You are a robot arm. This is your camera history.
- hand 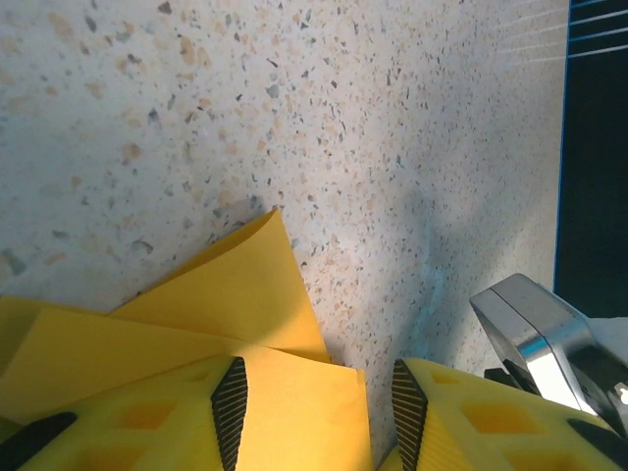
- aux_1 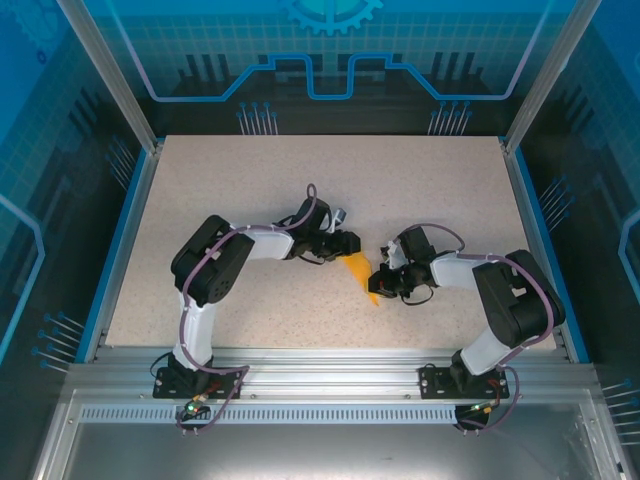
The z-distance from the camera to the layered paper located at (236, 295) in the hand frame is 98 millimeters.
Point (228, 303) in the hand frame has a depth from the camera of 96 millimeters.
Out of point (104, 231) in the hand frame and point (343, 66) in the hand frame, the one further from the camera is point (343, 66) in the hand frame.
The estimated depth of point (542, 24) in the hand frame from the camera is 324 millimeters.
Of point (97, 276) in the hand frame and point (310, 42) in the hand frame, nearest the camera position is point (97, 276) in the hand frame.
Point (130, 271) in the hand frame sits 78 millimeters from the camera.
